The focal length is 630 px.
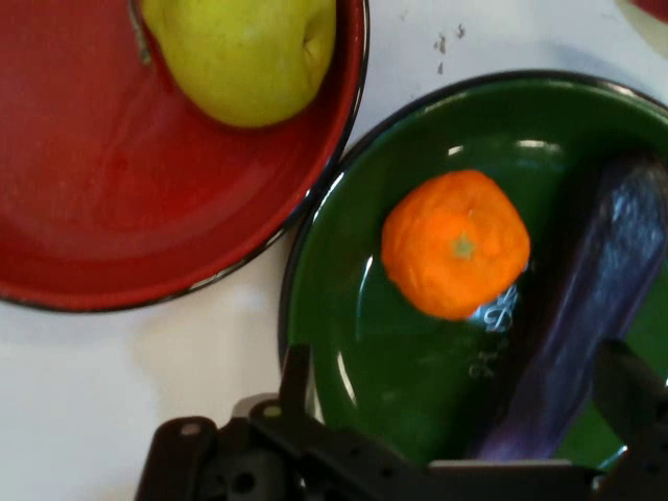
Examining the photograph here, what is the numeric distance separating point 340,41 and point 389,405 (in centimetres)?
17.2

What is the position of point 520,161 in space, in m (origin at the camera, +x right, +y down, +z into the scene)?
(0.090, -0.043, 0.307)

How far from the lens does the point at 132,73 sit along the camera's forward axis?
0.312m

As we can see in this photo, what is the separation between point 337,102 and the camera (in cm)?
28.3

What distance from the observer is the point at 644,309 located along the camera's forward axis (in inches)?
12.10

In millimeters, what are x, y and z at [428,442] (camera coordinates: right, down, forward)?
(45, 92, 303)

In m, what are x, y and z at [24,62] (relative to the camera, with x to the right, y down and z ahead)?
(-0.152, -0.092, 0.313)

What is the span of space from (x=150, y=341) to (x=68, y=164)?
0.313ft

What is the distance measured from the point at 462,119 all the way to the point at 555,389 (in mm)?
125

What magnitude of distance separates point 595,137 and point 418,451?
170mm

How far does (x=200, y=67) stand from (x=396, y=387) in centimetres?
17.0

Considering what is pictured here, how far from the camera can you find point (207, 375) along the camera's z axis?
30.7cm

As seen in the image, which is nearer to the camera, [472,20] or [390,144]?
[390,144]

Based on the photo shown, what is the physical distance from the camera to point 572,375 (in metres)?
0.265

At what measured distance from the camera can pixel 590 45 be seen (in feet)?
1.024

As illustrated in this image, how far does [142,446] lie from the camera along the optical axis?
306mm

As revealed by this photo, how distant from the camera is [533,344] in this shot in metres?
0.271

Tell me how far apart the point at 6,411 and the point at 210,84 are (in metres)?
0.188

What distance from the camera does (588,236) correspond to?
10.68 inches
